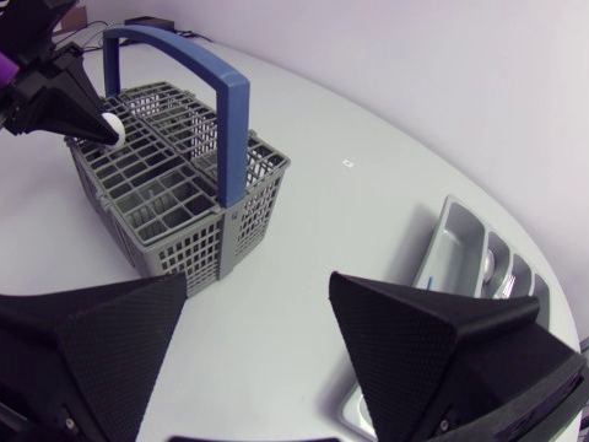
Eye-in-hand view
1. Tell me how far into the scene point [130, 286] sits, measured from the camera. Give it in cm. Reply in plain English.
The distance from the camera to point [130, 286] is 6.7 cm.
2. From the camera's viewpoint, is point [285, 124] closer in than point [381, 76]? (yes/no)
Yes.
3. how far away is point [335, 109] from point [381, 76]
Give it in cm. Reply in plain English.
Taking depth into account, point [381, 76] and point [335, 109] are 15.4 cm apart.
4. I'm wondering how far point [285, 124] is from point [130, 286]. Give it in cm. Reply in plain English.
The distance from point [130, 286] to point [285, 124] is 48.9 cm.
5. Give me the depth of point [405, 276]. Give it in cm. Reply in plain English.
The distance between the lens and point [405, 276] is 34.5 cm.
6. What distance separates point [293, 382] from the camera? Give it in cm. Reply in plain English.
Looking through the camera, point [293, 382] is about 23.2 cm away.
